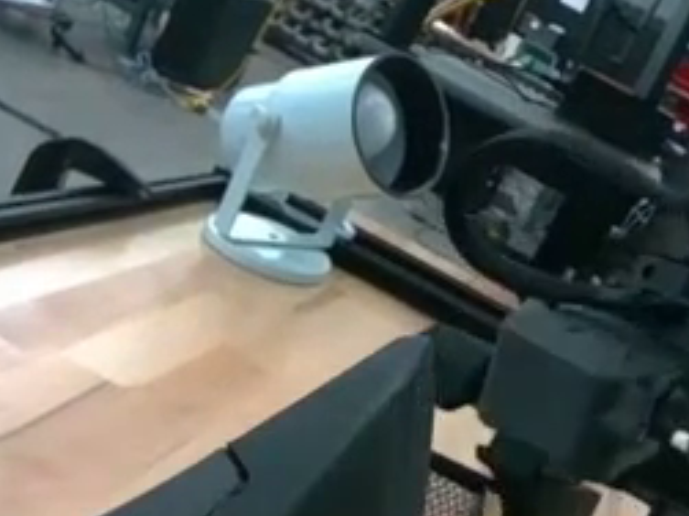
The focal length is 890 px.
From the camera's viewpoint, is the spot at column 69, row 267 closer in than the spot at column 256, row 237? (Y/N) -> Y
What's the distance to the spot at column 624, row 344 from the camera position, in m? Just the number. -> 0.243
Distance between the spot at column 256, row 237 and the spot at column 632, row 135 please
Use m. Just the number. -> 0.649
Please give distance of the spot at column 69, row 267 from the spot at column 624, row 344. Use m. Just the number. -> 0.416
